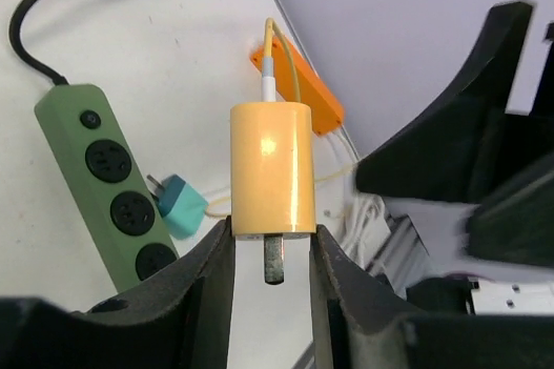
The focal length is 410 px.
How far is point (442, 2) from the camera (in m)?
0.632
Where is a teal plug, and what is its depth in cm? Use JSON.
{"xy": [182, 205], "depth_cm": 36.0}
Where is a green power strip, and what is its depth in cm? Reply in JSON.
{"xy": [77, 119], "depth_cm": 31.1}
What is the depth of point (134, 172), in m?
0.333
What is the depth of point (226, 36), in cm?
54.3
